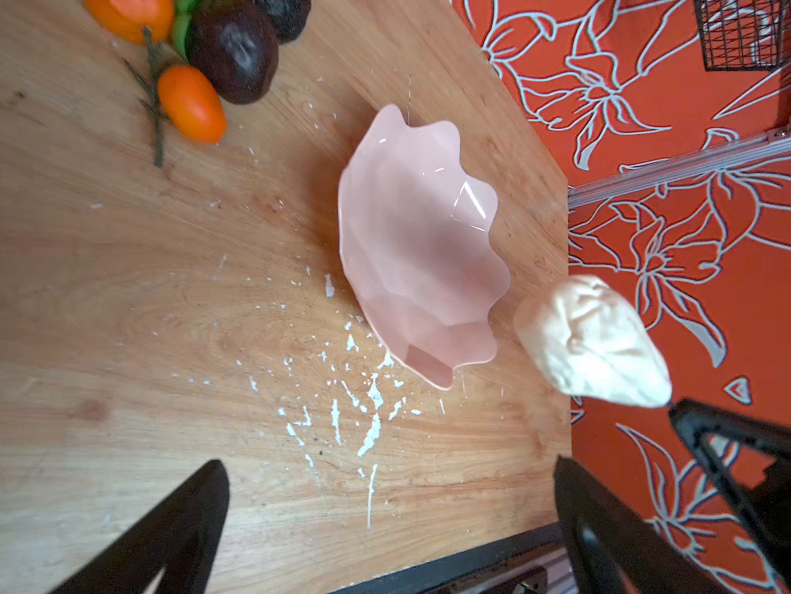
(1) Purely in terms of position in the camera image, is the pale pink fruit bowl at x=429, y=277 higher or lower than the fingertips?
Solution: The pale pink fruit bowl at x=429, y=277 is higher in the camera image.
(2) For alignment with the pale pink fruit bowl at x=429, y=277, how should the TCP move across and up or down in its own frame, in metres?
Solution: It's 0.052 m to the right and 0.082 m down.
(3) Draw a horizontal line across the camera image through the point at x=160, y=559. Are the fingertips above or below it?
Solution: The fingertips appear above the point at x=160, y=559 in the camera image.
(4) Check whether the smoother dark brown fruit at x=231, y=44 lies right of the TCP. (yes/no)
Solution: no
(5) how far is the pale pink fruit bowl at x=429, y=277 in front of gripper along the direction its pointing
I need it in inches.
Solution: That'd be 11.7 in.
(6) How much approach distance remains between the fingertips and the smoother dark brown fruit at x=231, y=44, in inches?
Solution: 7.5 in or so.
